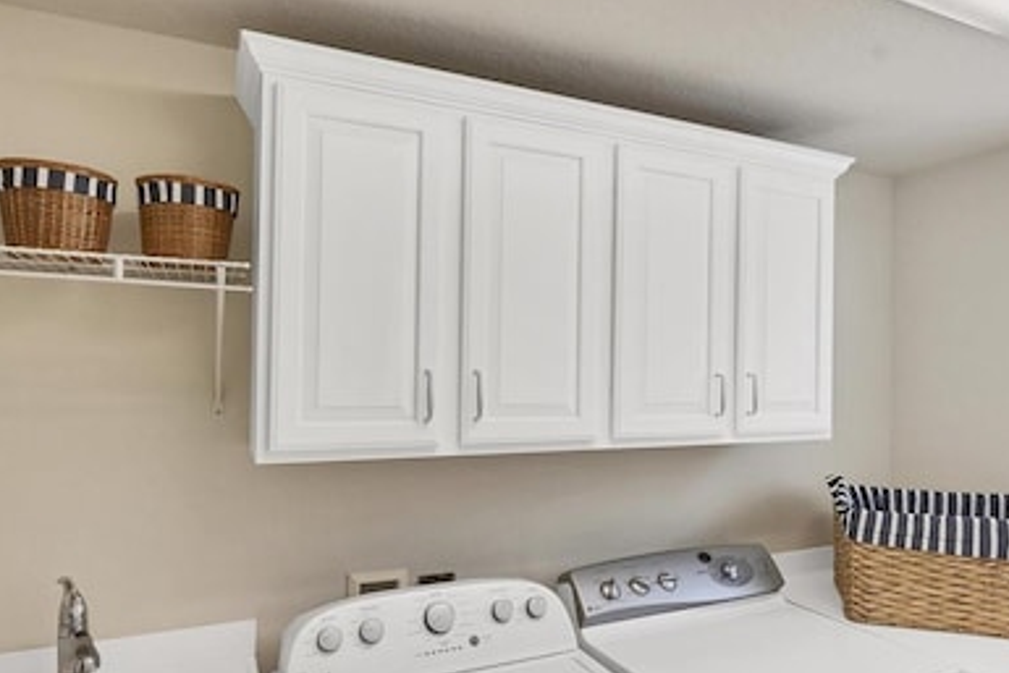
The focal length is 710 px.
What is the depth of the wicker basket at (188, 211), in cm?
147.0
